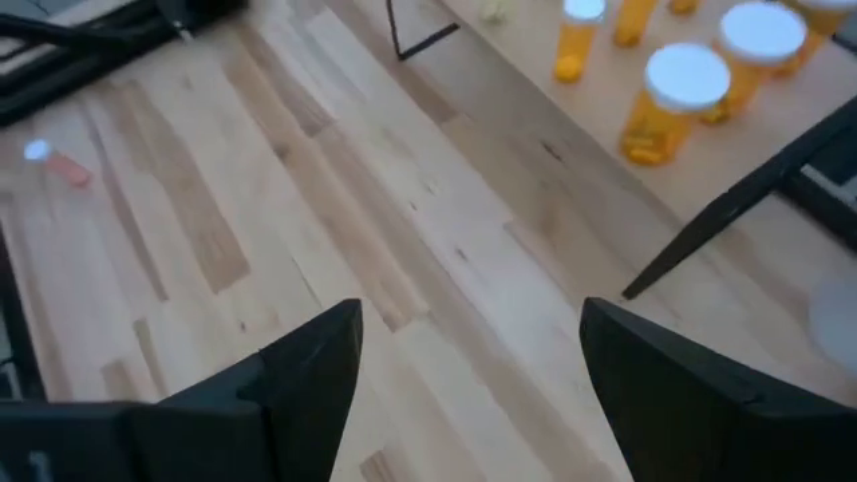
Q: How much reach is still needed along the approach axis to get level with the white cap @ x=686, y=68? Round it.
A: Around 17 centimetres to go.
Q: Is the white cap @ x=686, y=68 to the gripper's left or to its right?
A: Pretty sure it's right.
